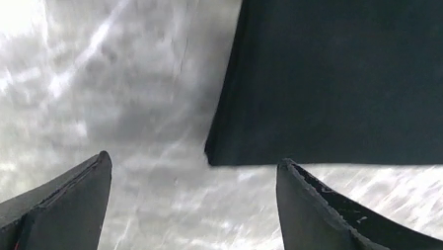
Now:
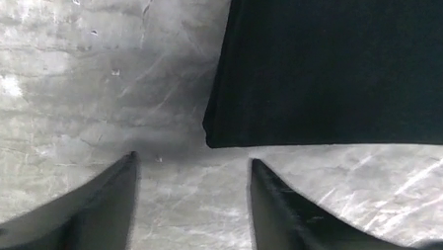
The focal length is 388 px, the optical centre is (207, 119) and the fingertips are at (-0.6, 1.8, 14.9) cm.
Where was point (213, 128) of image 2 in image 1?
[215, 157]
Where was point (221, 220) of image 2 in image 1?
[216, 232]
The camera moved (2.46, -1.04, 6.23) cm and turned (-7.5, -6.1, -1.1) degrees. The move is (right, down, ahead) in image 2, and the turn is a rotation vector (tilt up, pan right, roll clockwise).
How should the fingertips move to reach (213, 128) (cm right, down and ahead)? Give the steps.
Same point in image 1: (215, 157)
Lens distortion: small
With the camera's turn undone = (215, 157) rotated by (7.5, 6.1, 1.1) degrees = (256, 107)
Parallax in x = 256 − 213 = 43 px
Pixels from centre = 256 − 207 = 49 px
Depth = (focal length × move right − pixels from centre × move ahead) ÷ parallax = (388 × 2.46 − 49 × 6.23) ÷ 43 = (954.48 − 305.27) ÷ 43 = 649.21 ÷ 43 = 15.1 cm
Right of the camera = (x − centre x) × depth ÷ focal length = (213 − 207) × 15.1 ÷ 388 = 0.2 cm
Down from the camera = (y − centre y) × depth ÷ focal length = (128 − 119) × 15.1 ÷ 388 = 0.4 cm
From the fingertips = (right, down, depth) − fingertips = (0.2, 0.4, 15.1) − (-0.6, 1.8, 14.9) = (0.8, -1.4, 0.2) cm
Between the fingers? maybe
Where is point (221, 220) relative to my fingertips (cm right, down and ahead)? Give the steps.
Same point in image 1: (216, 232)
Lens distortion: small
With the camera's turn undone = (216, 232) rotated by (7.5, 6.1, 1.1) degrees = (255, 180)
Parallax in y = 180 − 220 = -40 px
Pixels from centre = 180 − 119 = 61 px
Depth = (focal length × move down − pixels from centre × move ahead) ÷ parallax = (388 × (-1.04) − 61 × 6.23) ÷ (-40) = (-403.52 − 380.03) ÷ (-40) = -783.55 ÷ (-40) = 19.6 cm
Right of the camera = (x − centre x) × depth ÷ focal length = (221 − 207) × 19.6 ÷ 388 = 0.7 cm
Down from the camera = (y − centre y) × depth ÷ focal length = (220 − 119) × 19.6 ÷ 388 = 5.1 cm
From the fingertips = (right, down, depth) − fingertips = (0.7, 5.1, 19.6) − (-0.6, 1.8, 14.9) = (1.3, 3.3, 4.7) cm
Between the fingers? no
